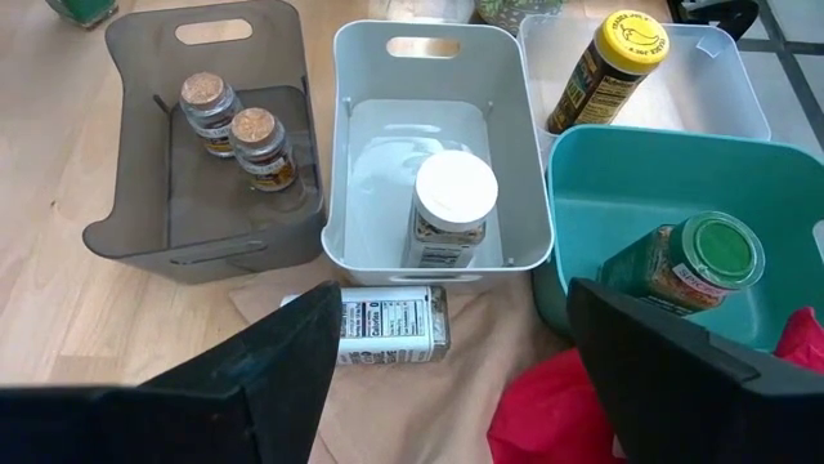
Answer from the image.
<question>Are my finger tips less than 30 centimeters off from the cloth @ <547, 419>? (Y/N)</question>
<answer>Y</answer>
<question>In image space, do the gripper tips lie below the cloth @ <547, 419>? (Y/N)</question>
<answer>N</answer>
